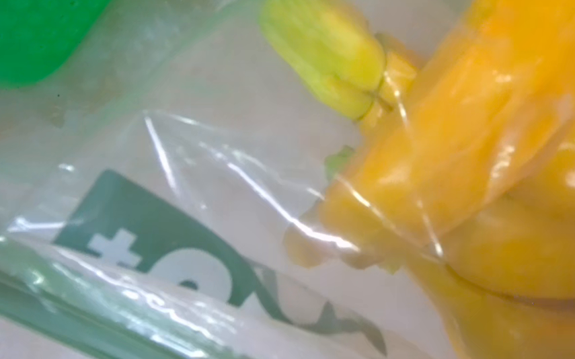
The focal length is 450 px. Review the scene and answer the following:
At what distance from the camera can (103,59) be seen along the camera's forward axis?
0.760 ft

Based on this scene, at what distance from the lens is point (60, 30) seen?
0.212 m

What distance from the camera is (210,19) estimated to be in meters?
0.220

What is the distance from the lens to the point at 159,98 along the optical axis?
0.737 feet

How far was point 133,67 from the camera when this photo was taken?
22.8cm
